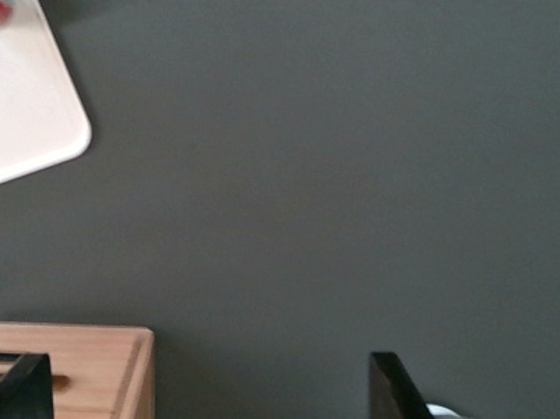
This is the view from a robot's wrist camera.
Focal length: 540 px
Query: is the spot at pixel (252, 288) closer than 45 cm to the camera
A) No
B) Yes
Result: A
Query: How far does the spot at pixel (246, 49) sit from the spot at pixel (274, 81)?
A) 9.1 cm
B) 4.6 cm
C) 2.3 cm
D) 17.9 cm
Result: B
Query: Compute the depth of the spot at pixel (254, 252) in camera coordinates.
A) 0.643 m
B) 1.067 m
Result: A
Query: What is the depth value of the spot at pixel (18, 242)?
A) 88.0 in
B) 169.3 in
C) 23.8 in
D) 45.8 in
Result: C
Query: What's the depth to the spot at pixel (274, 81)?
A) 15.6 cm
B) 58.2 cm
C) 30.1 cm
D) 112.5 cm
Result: B
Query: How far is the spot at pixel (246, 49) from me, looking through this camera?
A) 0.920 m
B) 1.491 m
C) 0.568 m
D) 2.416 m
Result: C
